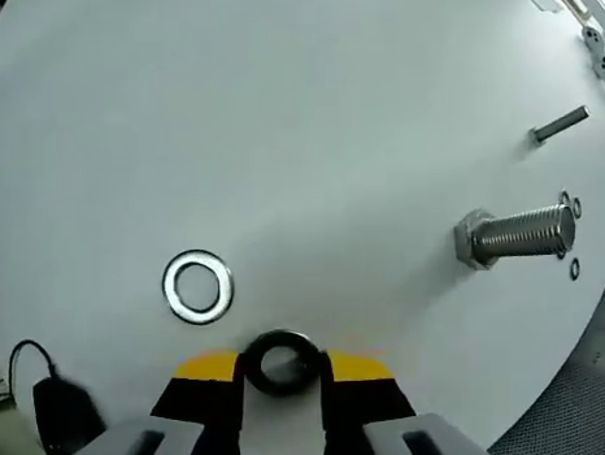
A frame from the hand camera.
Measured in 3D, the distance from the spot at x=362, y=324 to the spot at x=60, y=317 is 0.176 meters.
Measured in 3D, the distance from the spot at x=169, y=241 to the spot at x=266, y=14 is 0.157 meters.
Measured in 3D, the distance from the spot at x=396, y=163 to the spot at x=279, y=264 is 0.080 meters.
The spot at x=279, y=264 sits 0.126 meters from the camera.
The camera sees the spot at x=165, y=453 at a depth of 0.039 meters.
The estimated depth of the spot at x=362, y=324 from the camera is 0.126 meters.
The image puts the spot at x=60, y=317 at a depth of 0.111 meters.
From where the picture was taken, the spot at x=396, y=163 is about 0.137 meters away.
